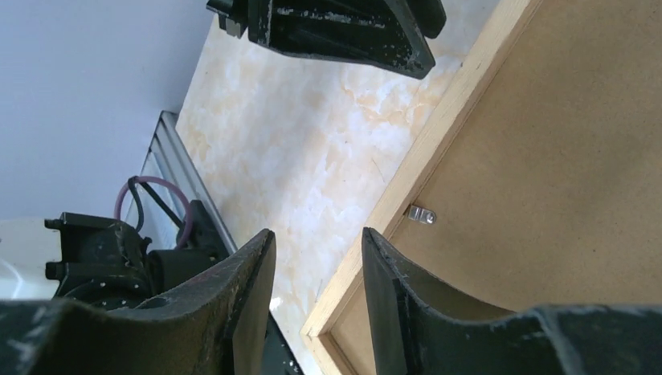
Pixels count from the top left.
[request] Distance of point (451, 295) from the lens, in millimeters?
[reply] 80
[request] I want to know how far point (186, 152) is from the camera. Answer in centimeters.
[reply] 47.0
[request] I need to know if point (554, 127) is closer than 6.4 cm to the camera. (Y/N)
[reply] N
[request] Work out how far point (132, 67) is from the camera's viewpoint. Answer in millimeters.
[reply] 486
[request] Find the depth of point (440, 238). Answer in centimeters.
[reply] 18.8
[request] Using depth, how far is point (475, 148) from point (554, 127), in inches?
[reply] 1.4
